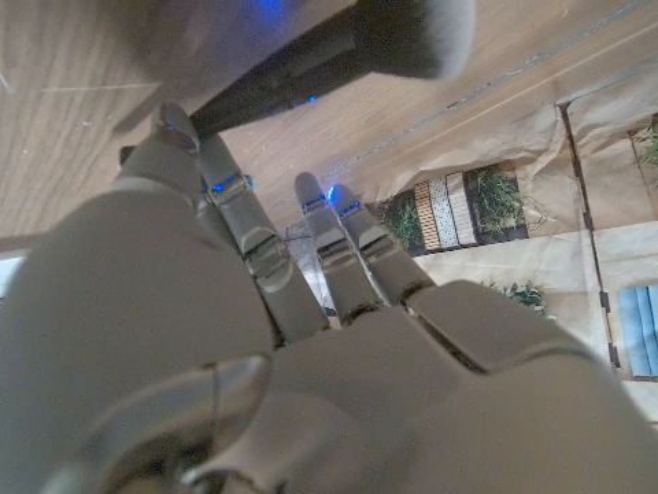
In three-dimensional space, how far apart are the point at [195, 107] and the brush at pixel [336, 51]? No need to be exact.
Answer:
About 76 millimetres.
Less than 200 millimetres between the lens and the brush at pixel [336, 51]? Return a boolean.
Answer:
True
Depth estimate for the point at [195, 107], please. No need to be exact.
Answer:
About 154 millimetres.
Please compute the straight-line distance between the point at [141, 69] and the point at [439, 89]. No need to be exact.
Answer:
About 221 millimetres.
